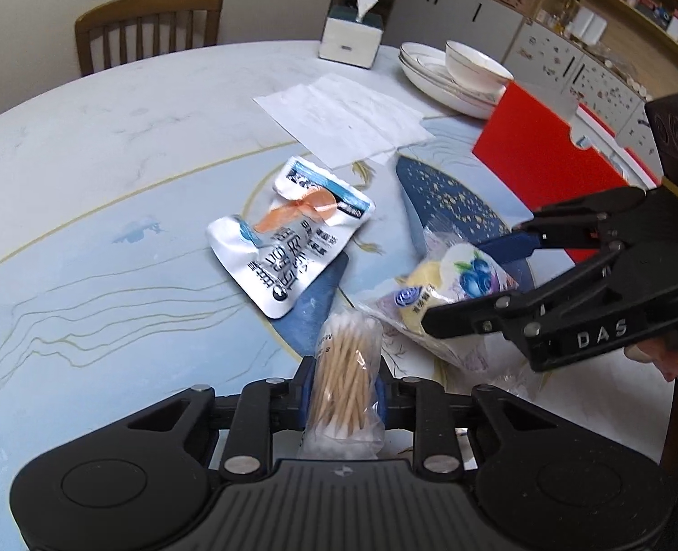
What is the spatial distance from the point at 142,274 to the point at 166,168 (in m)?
0.11

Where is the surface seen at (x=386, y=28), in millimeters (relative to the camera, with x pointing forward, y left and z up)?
(2147, -367, 1944)

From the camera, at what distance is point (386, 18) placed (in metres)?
2.09

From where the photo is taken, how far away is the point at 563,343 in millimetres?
102

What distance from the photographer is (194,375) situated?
0.540 ft

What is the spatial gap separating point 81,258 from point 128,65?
1.183 ft

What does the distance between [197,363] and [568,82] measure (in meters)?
2.17

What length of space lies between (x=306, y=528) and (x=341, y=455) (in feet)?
0.19

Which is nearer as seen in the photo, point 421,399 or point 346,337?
point 421,399

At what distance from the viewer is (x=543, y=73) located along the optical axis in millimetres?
1465

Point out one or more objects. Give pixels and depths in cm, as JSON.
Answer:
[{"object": "tissue box", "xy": [351, 40], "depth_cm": 42.8}, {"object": "silver chicken-meat pouch", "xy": [292, 235], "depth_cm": 21.1}, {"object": "bowl", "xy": [460, 81], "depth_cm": 42.1}, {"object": "red box", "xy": [541, 158], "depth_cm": 30.6}]

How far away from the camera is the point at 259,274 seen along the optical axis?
19.5 centimetres

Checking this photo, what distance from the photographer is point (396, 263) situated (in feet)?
0.80

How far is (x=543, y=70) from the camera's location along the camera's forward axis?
145.9 cm

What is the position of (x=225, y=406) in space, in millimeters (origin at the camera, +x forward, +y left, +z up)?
(89, 33, -38)

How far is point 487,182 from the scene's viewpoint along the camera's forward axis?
0.35 m

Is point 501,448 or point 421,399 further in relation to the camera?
point 421,399

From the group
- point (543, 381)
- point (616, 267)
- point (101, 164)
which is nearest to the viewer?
point (616, 267)
